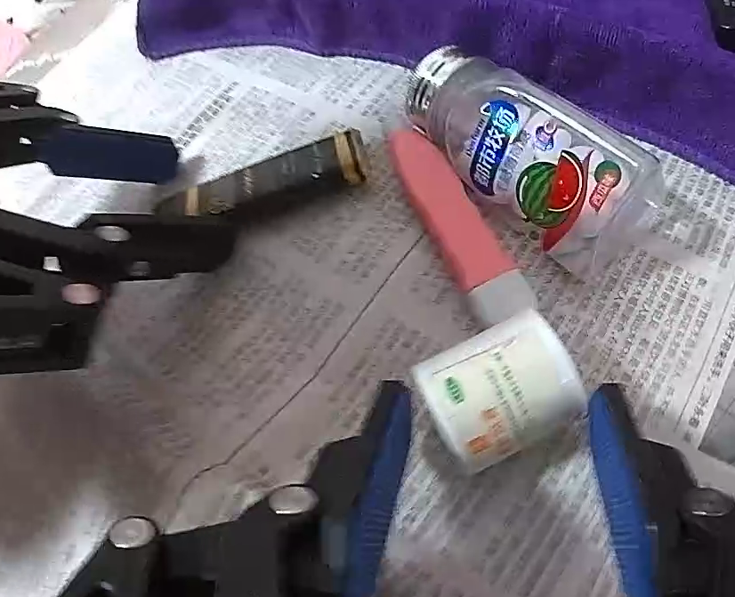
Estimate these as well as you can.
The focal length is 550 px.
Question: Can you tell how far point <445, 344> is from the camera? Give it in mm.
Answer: Around 147 mm.

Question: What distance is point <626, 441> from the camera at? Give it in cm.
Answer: Around 8.9 cm.

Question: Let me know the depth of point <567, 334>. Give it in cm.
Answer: Around 14.0 cm.

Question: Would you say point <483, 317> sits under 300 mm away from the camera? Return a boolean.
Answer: True

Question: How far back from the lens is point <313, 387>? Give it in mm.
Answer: Around 150 mm.

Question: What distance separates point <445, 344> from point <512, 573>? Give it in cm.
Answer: Around 6.3 cm.

